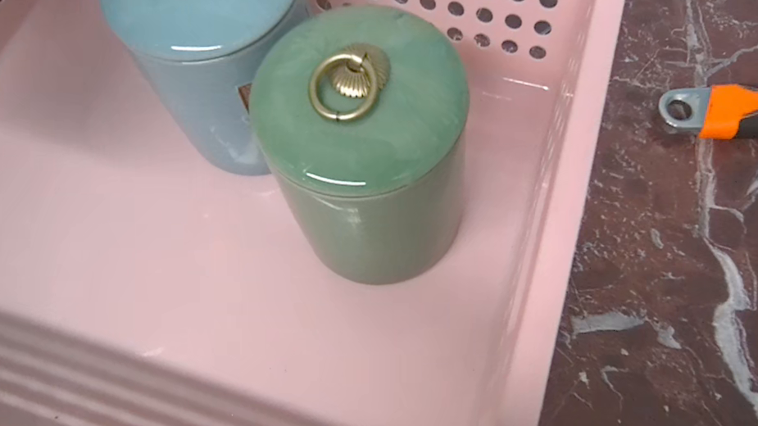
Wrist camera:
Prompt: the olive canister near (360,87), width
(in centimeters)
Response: 7.3 cm

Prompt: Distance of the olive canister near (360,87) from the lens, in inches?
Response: 7.4 in

